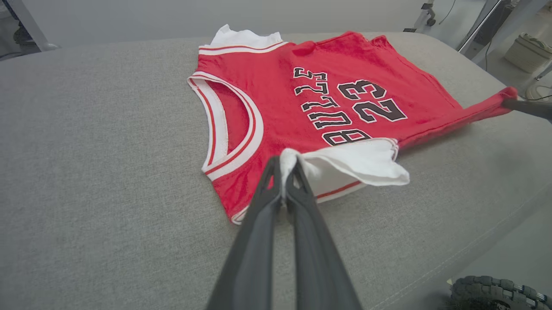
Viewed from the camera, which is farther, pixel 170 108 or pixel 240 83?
pixel 240 83

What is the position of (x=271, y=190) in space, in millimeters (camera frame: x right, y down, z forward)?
(-2, 17, 82)

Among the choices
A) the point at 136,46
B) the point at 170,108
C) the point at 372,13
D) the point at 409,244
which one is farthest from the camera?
the point at 372,13

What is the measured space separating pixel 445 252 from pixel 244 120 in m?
0.282

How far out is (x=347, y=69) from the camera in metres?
0.383

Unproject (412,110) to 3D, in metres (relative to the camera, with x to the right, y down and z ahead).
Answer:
(0.220, -0.060, 0.337)

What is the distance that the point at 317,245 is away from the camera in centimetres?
6.3

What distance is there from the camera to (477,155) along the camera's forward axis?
31.8 centimetres

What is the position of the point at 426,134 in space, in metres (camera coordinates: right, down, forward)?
(0.208, -0.018, 0.288)

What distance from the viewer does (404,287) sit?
20.5 cm

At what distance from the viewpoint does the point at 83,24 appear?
1.697ft

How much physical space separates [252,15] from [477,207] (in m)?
0.682

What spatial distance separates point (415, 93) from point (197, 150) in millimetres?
375

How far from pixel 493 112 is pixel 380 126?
17.2 cm

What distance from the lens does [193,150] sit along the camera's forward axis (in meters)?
0.240

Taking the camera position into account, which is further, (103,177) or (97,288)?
(103,177)

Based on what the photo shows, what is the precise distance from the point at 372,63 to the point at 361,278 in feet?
1.229

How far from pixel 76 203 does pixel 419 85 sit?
20.53 inches

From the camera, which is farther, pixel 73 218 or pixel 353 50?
pixel 353 50

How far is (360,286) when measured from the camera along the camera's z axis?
0.198 m

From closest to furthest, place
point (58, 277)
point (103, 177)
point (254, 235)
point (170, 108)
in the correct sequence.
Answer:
point (254, 235), point (58, 277), point (103, 177), point (170, 108)

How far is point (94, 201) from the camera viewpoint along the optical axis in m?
0.193

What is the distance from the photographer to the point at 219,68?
33.0cm
